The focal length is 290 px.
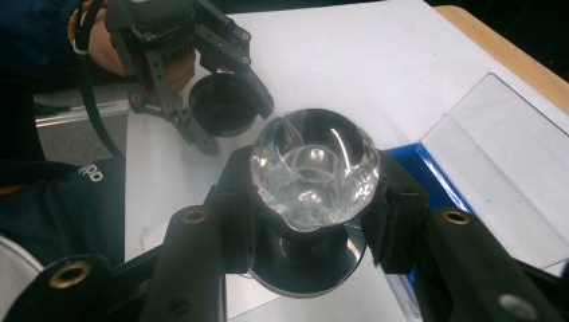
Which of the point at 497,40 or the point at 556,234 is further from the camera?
the point at 497,40

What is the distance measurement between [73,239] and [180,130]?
5.69 inches

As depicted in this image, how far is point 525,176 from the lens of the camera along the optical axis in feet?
0.96

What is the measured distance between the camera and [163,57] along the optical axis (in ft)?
0.73

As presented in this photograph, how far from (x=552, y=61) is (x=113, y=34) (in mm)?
1809

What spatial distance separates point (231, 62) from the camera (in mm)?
239

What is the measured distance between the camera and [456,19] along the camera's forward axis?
0.52 m

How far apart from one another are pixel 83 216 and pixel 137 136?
90 millimetres

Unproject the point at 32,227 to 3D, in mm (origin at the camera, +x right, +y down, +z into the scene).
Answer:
(-226, 60, 261)

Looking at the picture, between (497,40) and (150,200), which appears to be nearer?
(150,200)

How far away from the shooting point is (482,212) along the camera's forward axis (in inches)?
10.31

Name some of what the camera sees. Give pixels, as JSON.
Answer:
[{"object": "clear faceted knob", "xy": [313, 167]}]

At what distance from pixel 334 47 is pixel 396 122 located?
155 millimetres

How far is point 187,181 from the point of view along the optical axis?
0.26 metres

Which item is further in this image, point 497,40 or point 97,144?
point 97,144

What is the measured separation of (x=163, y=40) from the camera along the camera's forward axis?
217 mm

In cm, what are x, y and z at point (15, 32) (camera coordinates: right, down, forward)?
(-24.8, -11.8, 26.8)

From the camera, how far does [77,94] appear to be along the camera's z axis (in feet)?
4.32
